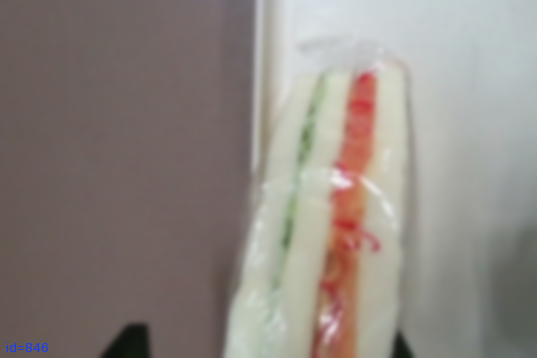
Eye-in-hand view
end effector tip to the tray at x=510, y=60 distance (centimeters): 15
